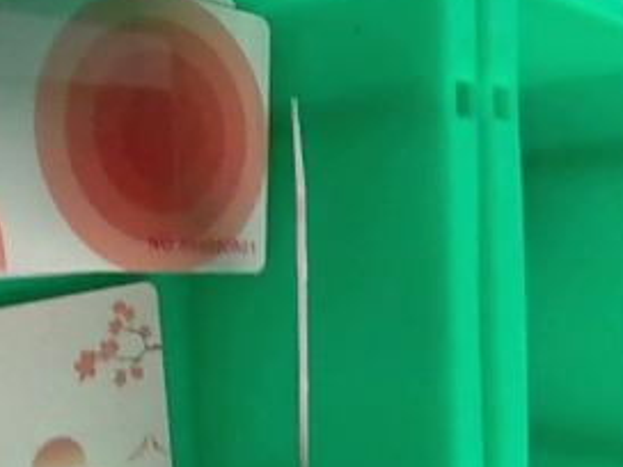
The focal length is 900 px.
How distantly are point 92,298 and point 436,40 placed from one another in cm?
9.1

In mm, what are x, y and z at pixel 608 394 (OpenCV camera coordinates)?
(90, 49, 274)

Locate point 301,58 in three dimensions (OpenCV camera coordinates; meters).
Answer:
(-0.002, -0.037, 0.190)

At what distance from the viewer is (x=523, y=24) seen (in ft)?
0.716

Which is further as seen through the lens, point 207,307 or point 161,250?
point 207,307

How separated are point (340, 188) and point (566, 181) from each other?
123 mm

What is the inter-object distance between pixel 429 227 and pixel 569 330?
0.132m

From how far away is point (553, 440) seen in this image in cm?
28.7

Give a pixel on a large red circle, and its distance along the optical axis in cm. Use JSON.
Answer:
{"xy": [72, 143], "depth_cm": 15.8}

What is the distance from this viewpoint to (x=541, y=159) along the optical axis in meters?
0.287

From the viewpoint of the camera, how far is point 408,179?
0.172m

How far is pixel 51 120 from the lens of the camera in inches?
6.11

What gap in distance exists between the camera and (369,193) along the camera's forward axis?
17.9cm

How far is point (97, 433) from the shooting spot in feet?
0.644

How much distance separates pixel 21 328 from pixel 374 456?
0.250ft

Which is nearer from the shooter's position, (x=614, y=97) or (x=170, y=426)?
(x=170, y=426)

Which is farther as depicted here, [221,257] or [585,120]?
[585,120]

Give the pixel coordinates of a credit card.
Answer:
(303, 289)

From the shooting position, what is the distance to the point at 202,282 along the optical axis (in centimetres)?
21.3
